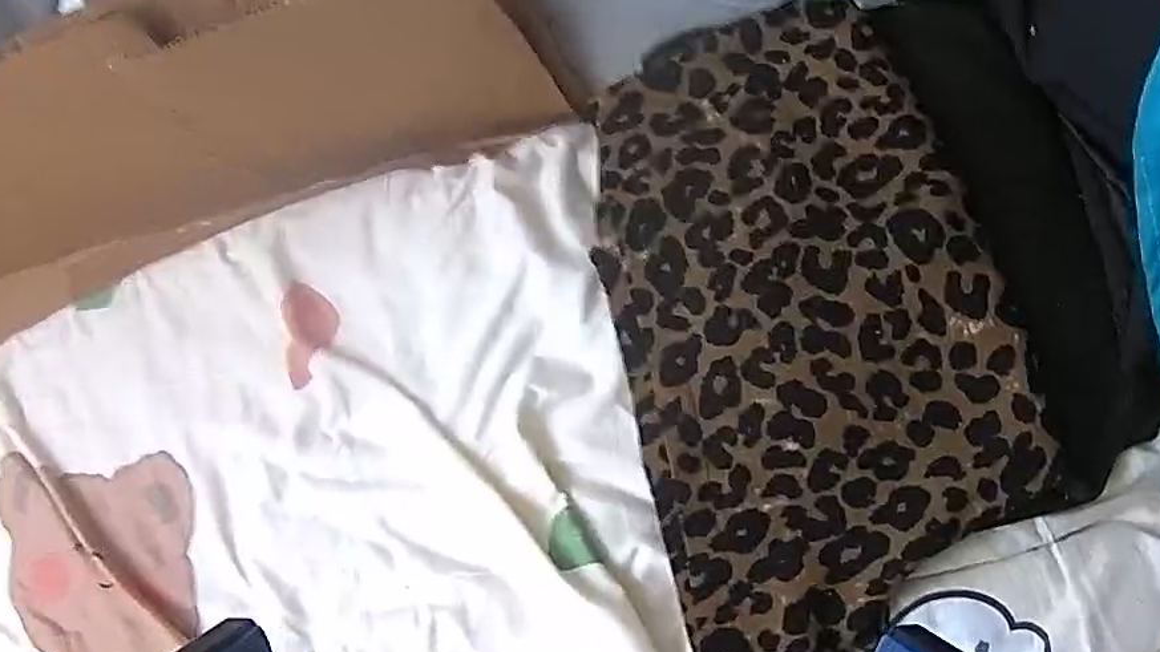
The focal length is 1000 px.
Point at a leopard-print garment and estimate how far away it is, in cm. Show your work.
Position in the image: (825, 360)
Endpoints: (632, 397), (1004, 299)
Size in pixels = √((1004 - 632)² + (397 - 299)²) = 385 px
True size ≈ 20.1 cm
Depth = focal length · true size / size in pixels = 1000 · 20.1 / 385 = 52.2 cm
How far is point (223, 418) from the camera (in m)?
0.640
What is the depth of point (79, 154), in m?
0.628
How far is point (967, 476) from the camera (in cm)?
47.4
